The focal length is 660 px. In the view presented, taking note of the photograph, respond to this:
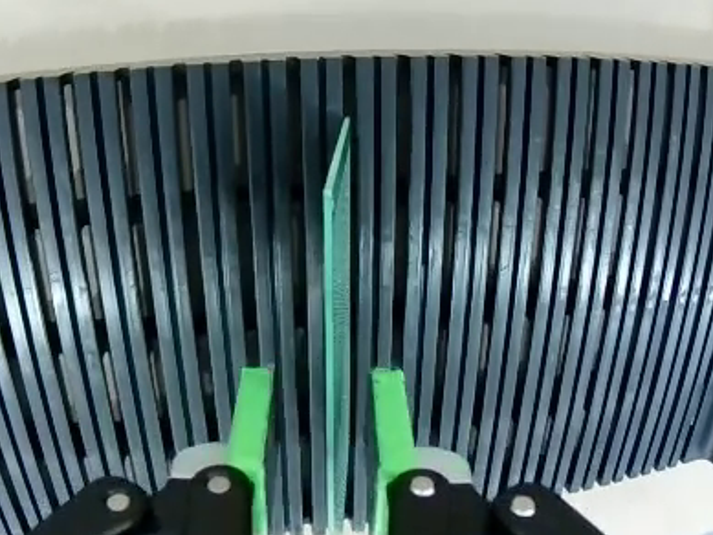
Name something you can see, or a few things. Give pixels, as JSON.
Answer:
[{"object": "board", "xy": [338, 248]}]

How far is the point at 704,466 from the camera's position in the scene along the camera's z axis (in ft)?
1.045

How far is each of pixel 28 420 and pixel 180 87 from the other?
127 millimetres

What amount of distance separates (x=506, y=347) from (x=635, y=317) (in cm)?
5.3

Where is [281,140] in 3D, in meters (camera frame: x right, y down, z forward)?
(-0.021, -0.036, 0.183)

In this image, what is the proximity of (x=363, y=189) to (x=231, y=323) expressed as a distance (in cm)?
5.9

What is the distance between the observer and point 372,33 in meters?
0.197

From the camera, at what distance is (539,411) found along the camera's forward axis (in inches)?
9.51

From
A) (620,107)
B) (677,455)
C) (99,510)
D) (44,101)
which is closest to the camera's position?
(99,510)

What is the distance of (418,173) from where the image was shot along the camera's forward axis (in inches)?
7.65

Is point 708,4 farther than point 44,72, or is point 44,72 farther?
point 708,4

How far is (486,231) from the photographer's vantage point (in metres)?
0.208

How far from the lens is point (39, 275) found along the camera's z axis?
0.612ft

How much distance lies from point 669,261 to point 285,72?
0.156m

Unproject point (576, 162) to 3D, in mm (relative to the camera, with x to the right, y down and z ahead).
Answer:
(72, -34, 204)

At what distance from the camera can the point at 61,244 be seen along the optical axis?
18.5 centimetres

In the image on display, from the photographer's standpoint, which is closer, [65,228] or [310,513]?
[65,228]

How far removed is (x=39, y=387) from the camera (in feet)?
0.652
